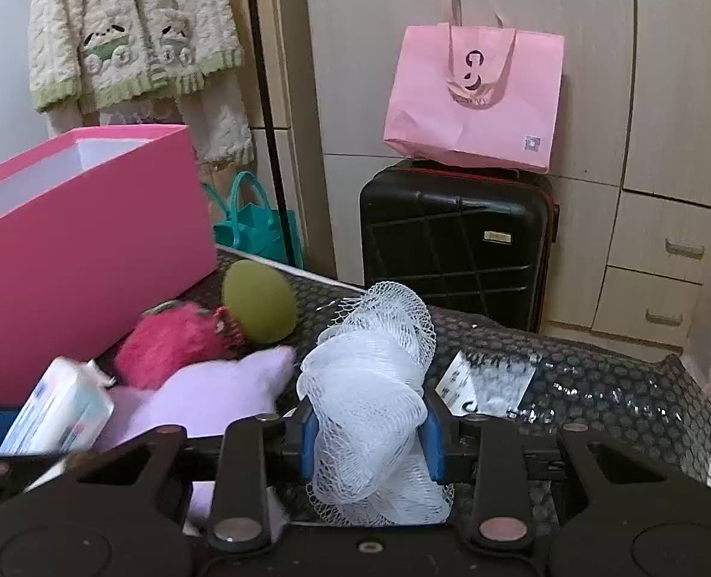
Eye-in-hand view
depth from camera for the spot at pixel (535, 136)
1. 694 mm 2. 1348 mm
1
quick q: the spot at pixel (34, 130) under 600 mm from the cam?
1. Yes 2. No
2
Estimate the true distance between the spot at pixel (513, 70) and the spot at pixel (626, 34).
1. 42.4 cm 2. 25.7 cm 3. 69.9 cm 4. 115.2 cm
2
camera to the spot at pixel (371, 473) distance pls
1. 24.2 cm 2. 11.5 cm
2
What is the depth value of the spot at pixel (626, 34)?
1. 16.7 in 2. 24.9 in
2
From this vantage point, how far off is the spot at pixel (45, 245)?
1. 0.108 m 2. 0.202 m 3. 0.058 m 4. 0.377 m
2
